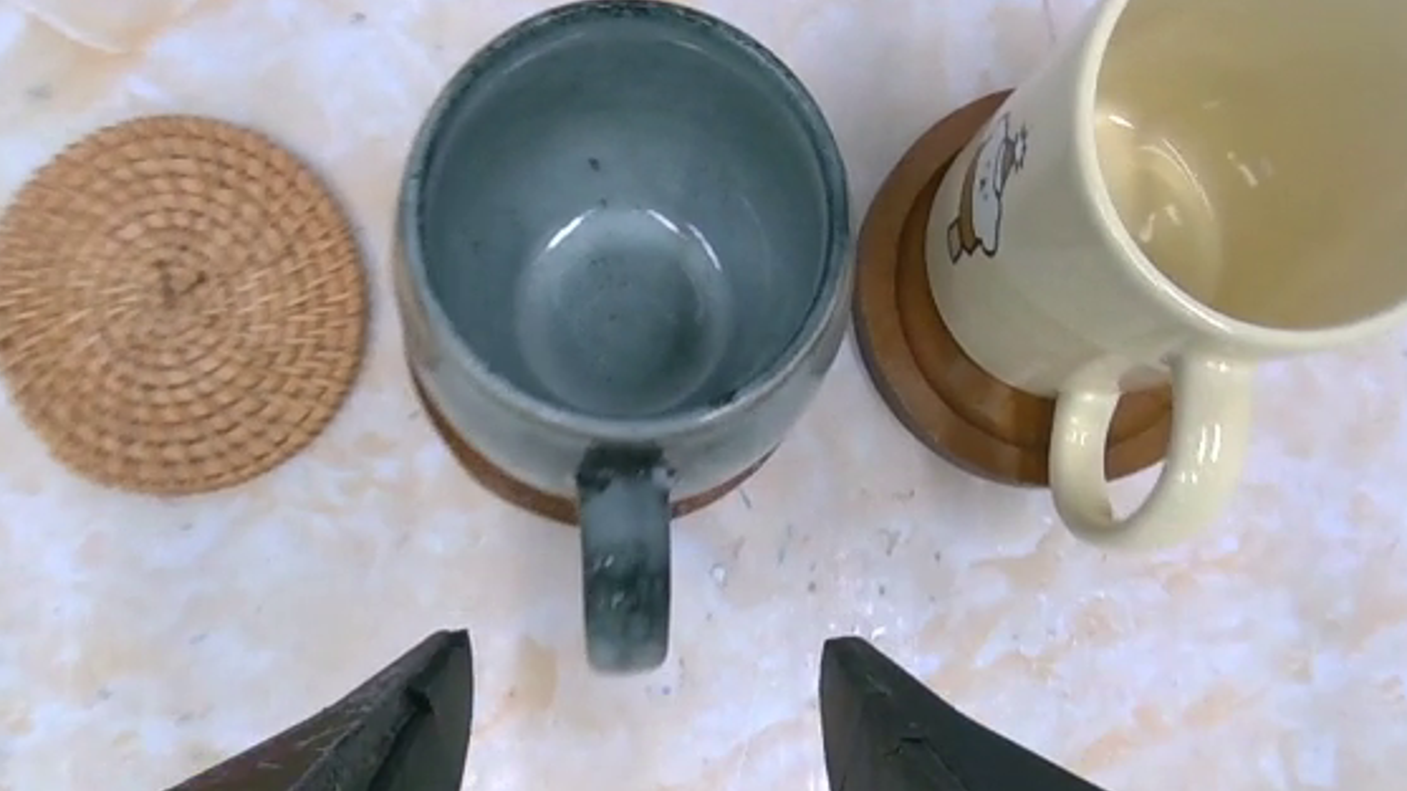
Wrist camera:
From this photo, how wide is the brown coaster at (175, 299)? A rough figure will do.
roughly 10 centimeters
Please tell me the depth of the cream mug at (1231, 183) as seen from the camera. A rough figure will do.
I'd estimate 23 centimeters.
